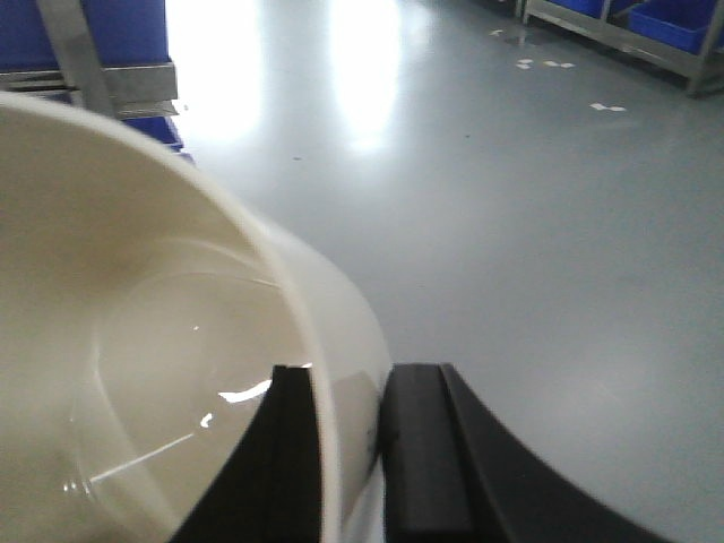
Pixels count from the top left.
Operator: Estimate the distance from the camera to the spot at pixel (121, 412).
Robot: 18.6 cm.
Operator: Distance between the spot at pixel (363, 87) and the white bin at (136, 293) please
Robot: 276.6 cm.
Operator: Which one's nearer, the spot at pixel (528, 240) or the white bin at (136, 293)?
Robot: The white bin at (136, 293).
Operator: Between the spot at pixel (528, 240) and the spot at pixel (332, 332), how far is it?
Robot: 176.4 cm.
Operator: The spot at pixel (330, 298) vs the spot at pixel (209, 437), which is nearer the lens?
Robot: The spot at pixel (330, 298).
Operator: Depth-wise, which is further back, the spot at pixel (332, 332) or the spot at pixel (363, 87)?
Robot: The spot at pixel (363, 87).
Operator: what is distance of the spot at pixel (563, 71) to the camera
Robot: 286.0 cm.
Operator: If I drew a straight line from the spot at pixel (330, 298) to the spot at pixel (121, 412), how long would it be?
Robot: 11.4 cm.
